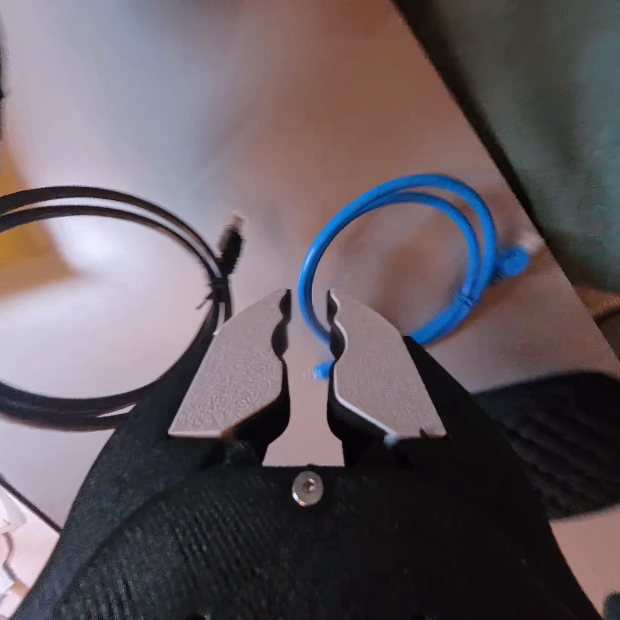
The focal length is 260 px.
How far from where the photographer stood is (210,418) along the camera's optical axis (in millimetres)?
66

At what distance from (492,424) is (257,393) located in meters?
0.062

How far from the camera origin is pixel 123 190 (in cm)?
19.8

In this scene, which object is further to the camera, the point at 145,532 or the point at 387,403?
the point at 387,403

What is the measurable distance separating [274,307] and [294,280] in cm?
9.8

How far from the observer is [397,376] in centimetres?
7.9

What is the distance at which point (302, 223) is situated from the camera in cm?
19.7

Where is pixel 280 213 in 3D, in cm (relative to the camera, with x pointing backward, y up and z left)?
(-19.6, 7.2, 2.3)

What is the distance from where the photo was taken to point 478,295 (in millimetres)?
190

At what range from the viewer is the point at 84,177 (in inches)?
7.76

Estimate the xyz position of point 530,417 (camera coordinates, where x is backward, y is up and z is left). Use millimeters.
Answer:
(-200, -83, -170)

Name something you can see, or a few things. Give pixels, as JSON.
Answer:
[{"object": "coiled black cord", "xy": [134, 204]}, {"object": "coiled blue ethernet cord", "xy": [483, 231]}]

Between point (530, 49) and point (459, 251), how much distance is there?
0.356 feet

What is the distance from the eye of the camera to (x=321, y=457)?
24.3 cm

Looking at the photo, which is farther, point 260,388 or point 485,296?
point 485,296

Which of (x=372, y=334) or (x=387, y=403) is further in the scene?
(x=372, y=334)

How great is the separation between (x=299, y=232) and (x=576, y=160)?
17.1 centimetres

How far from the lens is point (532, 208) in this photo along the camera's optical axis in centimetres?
18.4
